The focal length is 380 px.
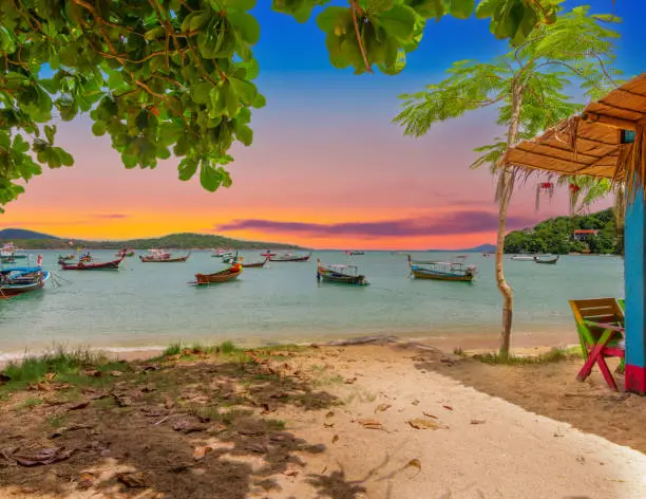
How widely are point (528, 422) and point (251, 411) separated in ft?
9.32

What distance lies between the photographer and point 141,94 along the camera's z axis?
83.1 inches

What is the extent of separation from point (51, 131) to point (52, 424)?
2705mm

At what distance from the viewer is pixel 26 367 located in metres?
5.50

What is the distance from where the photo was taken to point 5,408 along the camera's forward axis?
3.81m

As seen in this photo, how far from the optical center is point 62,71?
212cm

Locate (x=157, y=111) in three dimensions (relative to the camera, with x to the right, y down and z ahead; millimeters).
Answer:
(-896, -747, 2041)

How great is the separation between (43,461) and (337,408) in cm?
265

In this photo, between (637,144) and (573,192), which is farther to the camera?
(573,192)

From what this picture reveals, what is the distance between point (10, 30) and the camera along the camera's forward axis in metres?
2.03

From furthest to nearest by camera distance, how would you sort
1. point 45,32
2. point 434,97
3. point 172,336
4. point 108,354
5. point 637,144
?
point 172,336
point 108,354
point 434,97
point 637,144
point 45,32

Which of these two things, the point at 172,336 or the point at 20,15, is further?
the point at 172,336

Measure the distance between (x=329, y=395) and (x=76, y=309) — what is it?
2865cm

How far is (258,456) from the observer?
115 inches

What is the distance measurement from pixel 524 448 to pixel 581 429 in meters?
0.89

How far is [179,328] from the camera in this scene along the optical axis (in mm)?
20344

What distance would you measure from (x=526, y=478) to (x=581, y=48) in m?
7.89

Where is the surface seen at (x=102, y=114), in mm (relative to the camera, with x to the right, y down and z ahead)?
(-1197, -732, 2045)

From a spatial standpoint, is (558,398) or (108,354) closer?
(558,398)

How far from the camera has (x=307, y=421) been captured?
12.3 feet

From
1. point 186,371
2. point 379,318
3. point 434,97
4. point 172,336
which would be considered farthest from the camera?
point 379,318

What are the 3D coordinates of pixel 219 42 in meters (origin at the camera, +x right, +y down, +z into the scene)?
(-0.31, -0.61, 1.12)

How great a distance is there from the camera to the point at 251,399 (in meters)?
4.34
